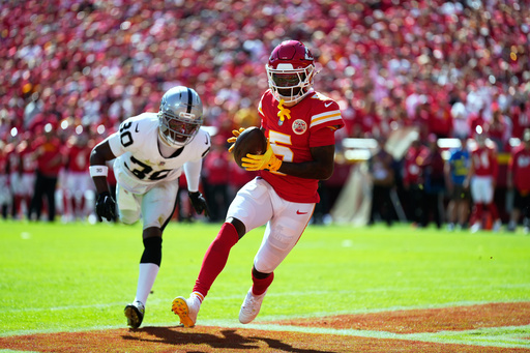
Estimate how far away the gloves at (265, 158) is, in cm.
1565.0
